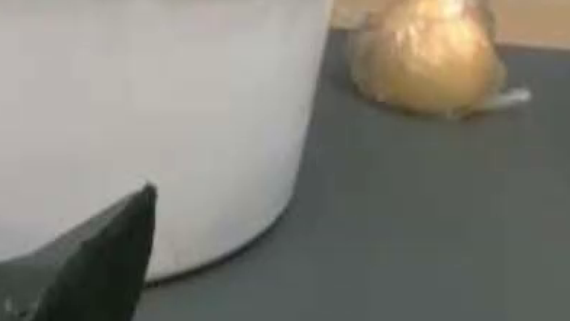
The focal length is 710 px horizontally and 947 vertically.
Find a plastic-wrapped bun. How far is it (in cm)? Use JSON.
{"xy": [424, 57], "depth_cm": 42.5}
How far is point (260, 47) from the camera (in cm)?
26.2
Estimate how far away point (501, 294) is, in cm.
32.8
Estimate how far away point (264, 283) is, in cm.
30.1
